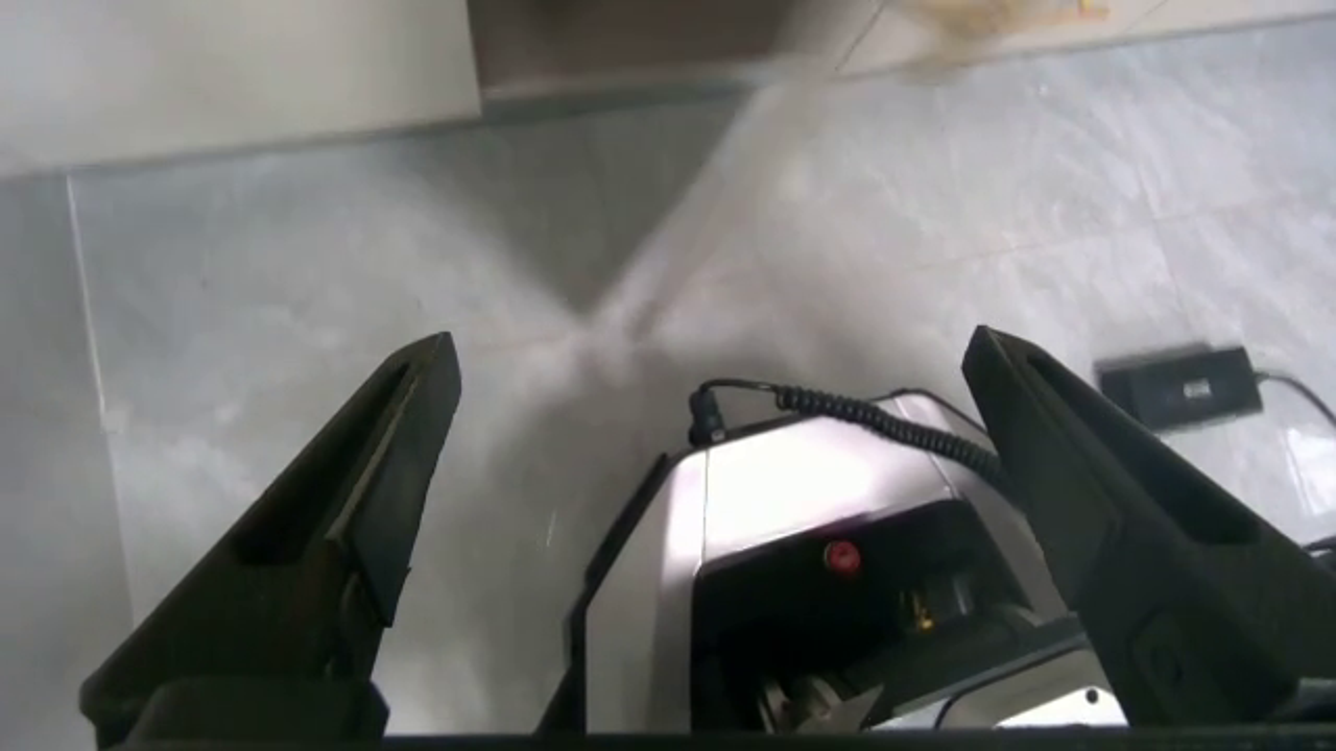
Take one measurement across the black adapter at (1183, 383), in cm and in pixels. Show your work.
Actual size ≈ 10.3 cm
Edges: (1178, 349), (1190, 426)
Apparent size = sqrt((1190 - 1178)^2 + (426 - 349)^2) = 78 px
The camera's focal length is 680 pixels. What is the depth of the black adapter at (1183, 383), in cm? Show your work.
Distance from the camera = focal length * actual size / apparent size = 680 * 10.3 / 78 = 89.8 cm
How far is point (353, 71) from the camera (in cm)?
57.4
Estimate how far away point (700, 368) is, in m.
0.81
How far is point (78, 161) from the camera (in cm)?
58.4
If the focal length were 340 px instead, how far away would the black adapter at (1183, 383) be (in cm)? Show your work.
Distance from the camera = focal length * actual size / apparent size = 340 * 10.3 / 78 = 44.9 cm
